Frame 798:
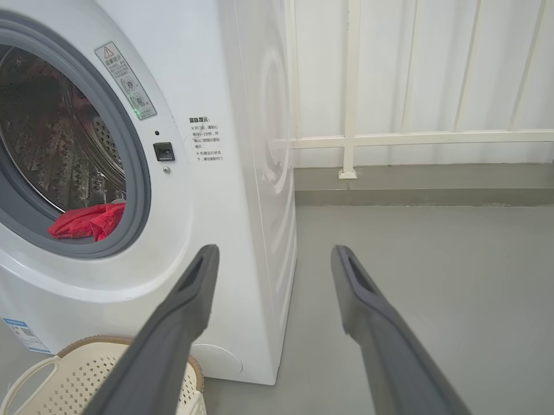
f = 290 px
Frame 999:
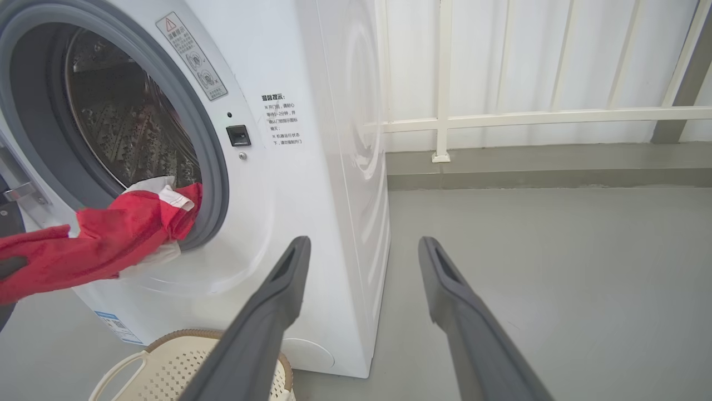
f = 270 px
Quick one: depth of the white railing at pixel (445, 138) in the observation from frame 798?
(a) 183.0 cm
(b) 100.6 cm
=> (b) 100.6 cm
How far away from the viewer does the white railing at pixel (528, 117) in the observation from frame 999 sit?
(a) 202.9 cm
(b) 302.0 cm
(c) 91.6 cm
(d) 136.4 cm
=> (c) 91.6 cm
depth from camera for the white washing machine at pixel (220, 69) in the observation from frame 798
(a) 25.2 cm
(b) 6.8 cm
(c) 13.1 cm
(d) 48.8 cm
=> (a) 25.2 cm
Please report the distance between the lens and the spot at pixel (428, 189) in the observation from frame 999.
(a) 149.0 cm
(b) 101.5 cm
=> (b) 101.5 cm
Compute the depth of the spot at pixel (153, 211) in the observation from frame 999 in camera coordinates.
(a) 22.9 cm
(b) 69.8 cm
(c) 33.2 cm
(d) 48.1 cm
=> (c) 33.2 cm
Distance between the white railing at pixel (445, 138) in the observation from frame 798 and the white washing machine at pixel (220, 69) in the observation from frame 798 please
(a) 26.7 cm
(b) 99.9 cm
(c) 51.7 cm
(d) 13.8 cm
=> (b) 99.9 cm
